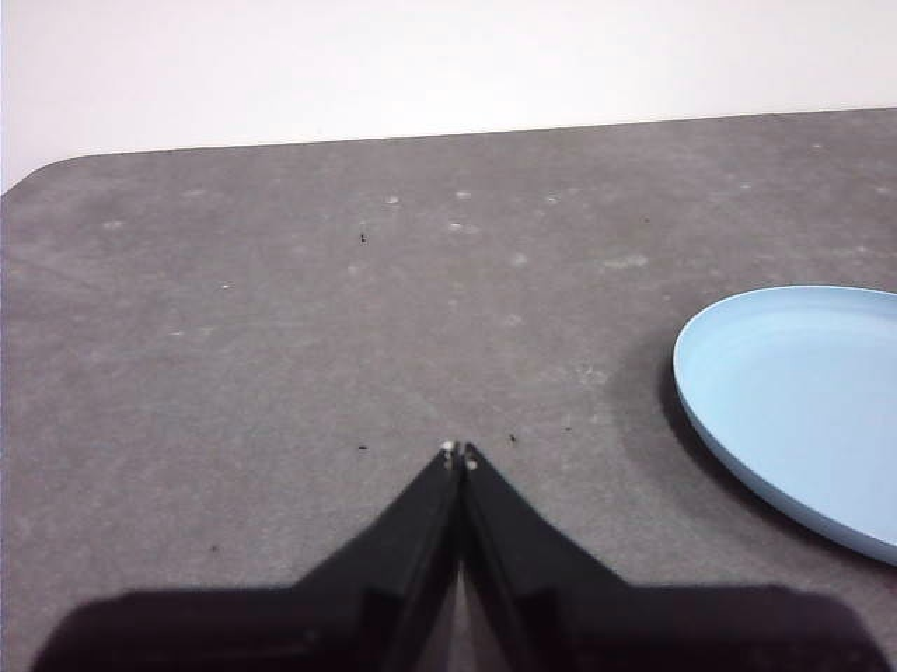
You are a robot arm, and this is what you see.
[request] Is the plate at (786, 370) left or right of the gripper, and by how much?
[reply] 178 mm right
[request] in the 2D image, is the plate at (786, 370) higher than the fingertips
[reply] yes
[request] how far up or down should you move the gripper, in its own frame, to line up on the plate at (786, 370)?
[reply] 67 mm down
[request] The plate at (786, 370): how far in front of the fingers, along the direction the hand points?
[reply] roughly 204 mm
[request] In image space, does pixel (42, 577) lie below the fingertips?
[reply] yes
